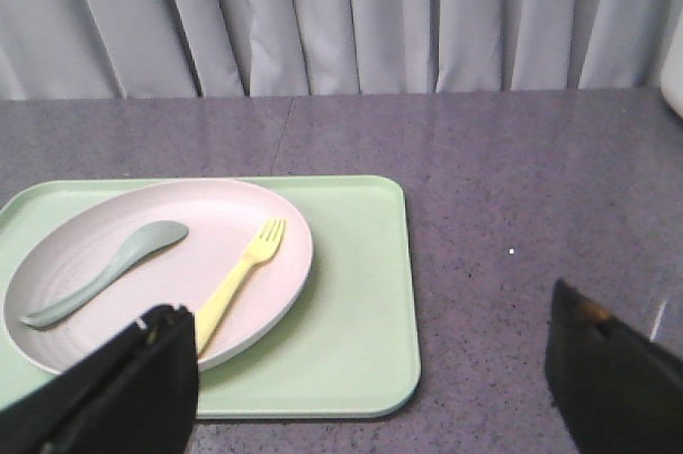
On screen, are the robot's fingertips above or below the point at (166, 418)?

above

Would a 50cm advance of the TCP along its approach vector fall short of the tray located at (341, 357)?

no

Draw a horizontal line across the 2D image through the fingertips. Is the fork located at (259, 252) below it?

no

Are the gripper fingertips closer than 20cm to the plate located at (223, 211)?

no

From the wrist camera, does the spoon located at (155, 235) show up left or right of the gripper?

left

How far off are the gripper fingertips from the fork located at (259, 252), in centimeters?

36cm

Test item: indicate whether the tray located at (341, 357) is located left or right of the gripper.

left

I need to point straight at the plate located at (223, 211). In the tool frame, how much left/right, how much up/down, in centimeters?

13cm to the left; 13cm down

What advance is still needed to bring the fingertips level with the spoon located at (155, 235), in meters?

0.33m

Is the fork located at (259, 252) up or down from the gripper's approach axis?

down

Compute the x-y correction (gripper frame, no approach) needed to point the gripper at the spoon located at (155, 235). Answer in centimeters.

18cm to the left; 13cm down

